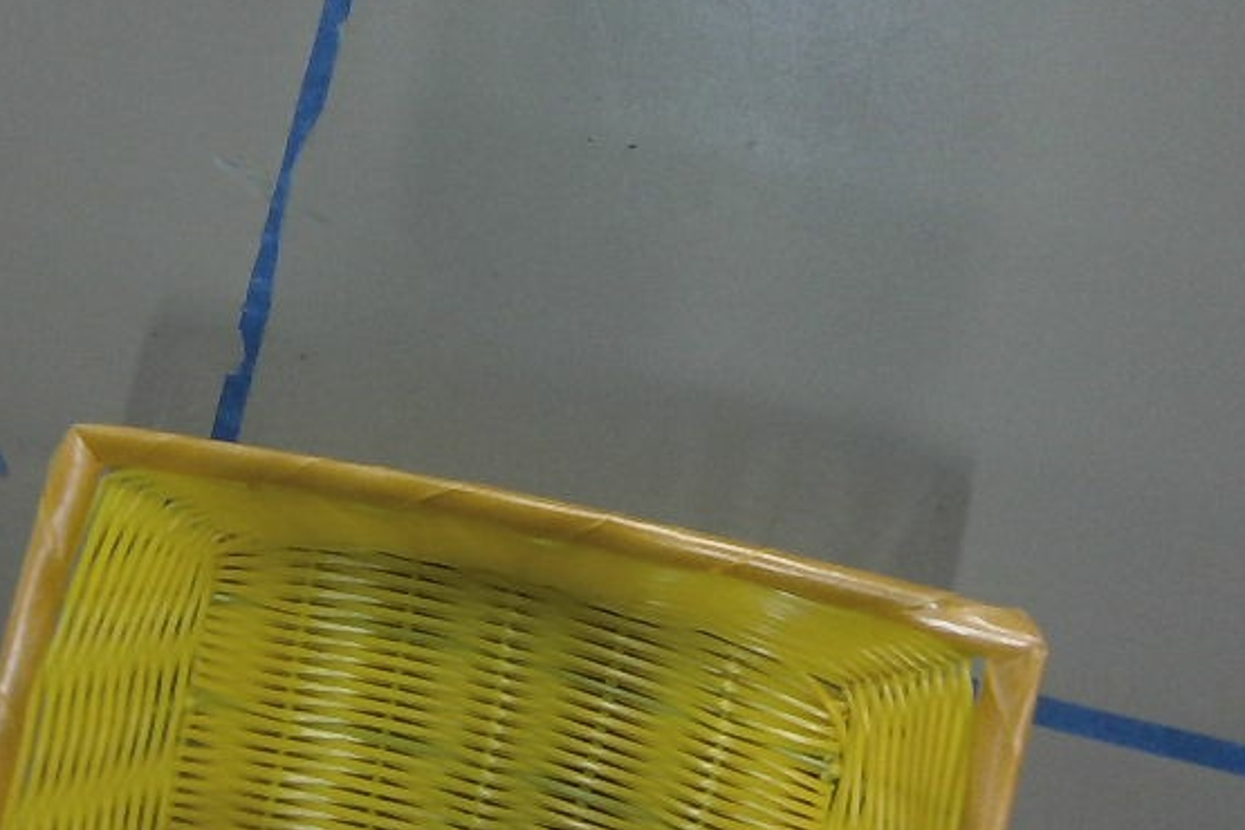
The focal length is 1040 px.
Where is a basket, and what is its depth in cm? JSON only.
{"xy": [288, 660], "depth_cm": 35.0}
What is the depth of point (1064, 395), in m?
0.352
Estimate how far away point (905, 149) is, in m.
0.361
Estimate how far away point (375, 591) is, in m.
0.350
